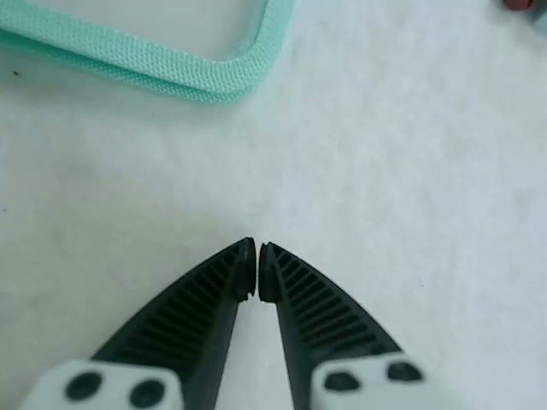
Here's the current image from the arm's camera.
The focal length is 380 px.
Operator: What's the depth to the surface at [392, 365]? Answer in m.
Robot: Approximately 0.081 meters
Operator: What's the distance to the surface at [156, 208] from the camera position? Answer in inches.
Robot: Approximately 6.4 inches
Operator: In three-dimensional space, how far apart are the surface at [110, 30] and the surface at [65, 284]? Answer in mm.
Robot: Approximately 101 millimeters
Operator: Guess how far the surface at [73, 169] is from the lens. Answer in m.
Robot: Approximately 0.157 meters
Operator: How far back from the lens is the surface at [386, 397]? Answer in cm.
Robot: Approximately 7.4 centimeters
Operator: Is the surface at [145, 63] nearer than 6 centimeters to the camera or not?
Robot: No
